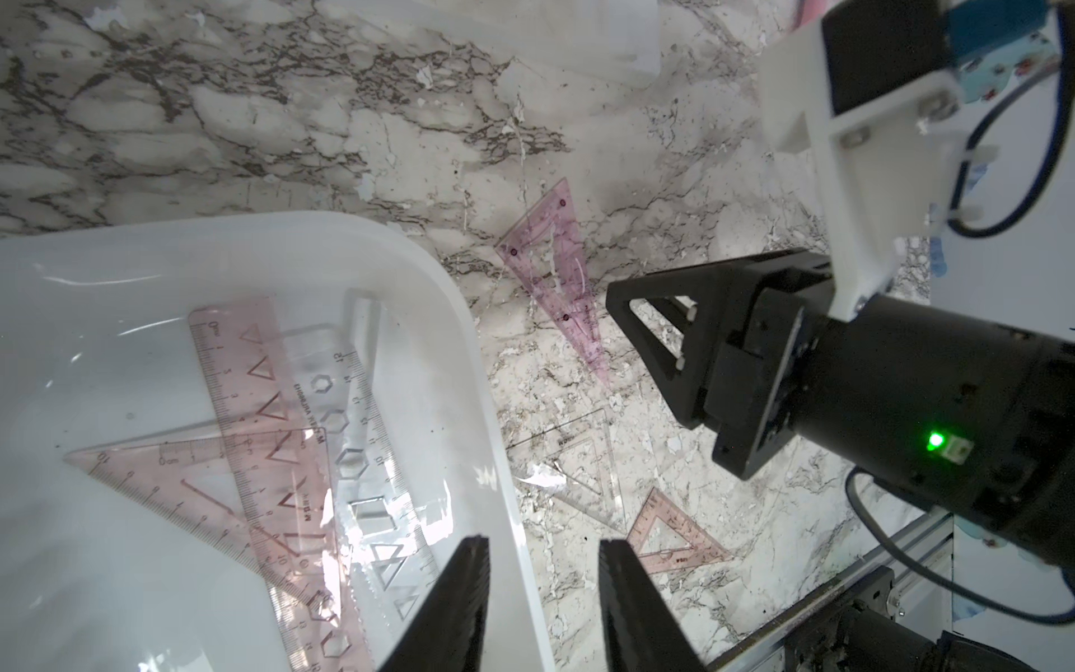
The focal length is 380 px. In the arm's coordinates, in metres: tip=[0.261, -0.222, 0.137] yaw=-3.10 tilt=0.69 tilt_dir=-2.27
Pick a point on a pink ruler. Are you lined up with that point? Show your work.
Pink ruler: at (539, 248)
Where the gripper would land if it went straight down: (431, 448)
Error right in the image ~ 0.066 m
Error up in the image ~ 0.108 m
Image right, in the arm's axes = (cos(yaw), sin(yaw)) = (cos(-3.10), sin(-3.10)) = (-0.999, -0.042)
Image up, in the arm's axes = (-sin(yaw), cos(yaw)) = (0.042, -0.999)
Move = error right * image right + error up * image up = 0.066 * (-0.999, -0.042) + 0.108 * (0.042, -0.999) = (-0.061, -0.111) m
Target = tip + move = (0.261, -0.222) + (-0.061, -0.111) = (0.200, -0.333) m
Length of the move = sqrt((-0.061)**2 + (-0.111)**2) = 0.127 m
Lined up (within 0.02 m)? 0.127 >= 0.02, so no
